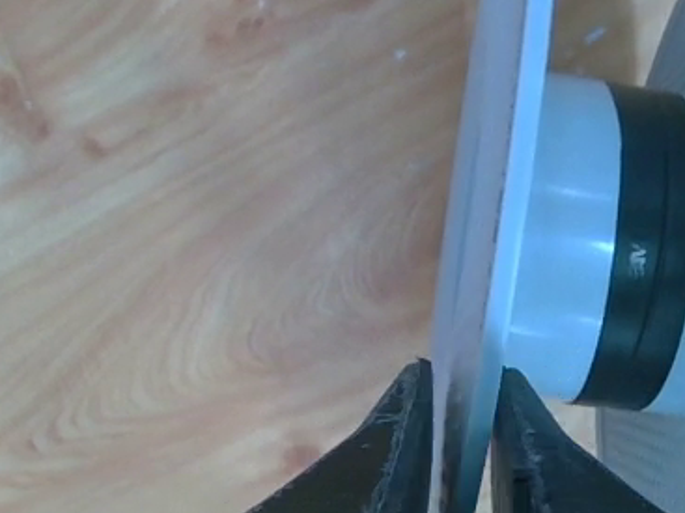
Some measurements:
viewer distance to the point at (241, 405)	32.5 centimeters
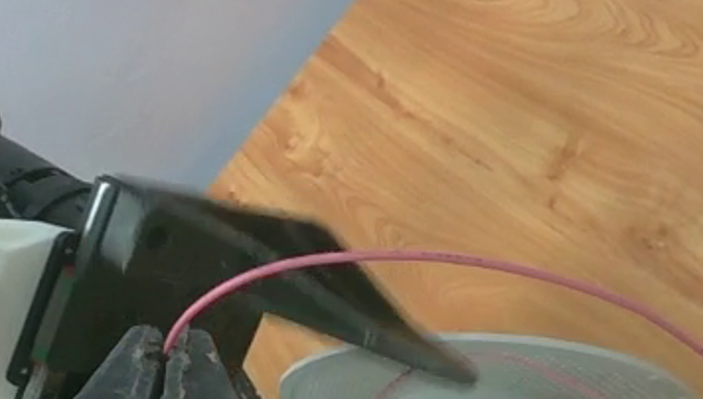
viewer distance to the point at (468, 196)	64.4 centimeters
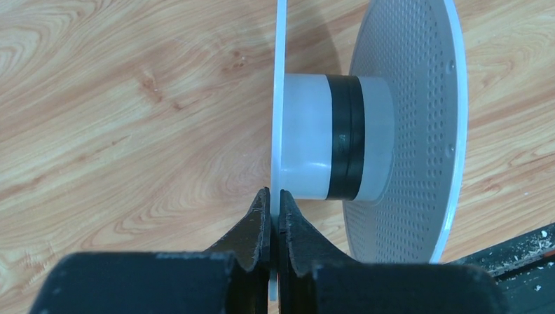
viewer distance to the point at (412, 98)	14.4 centimeters
